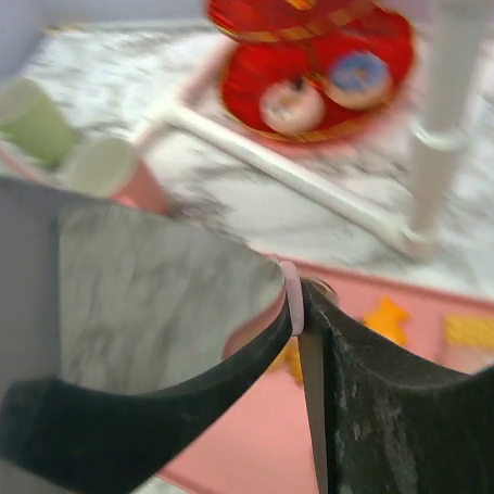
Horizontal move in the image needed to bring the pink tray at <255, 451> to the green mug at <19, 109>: left.
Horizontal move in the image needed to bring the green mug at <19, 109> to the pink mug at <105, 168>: right.
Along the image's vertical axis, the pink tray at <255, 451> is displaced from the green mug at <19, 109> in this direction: down.
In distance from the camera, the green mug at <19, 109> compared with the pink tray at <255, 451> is farther.
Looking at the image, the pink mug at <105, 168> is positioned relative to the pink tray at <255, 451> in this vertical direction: up.
